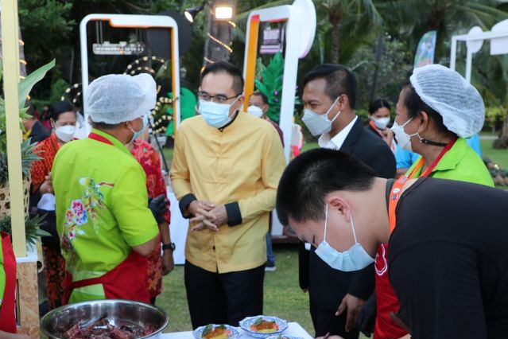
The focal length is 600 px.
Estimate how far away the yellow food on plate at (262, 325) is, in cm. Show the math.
Edges: (250, 325), (278, 329)
Physical size ≈ 12.1 cm
Apparent size = √((278 − 250)² + (329 − 325)²) = 28 px
Distance = focal length × physical size ÷ apparent size = 600 × 12.1 ÷ 28 = 259.3 cm
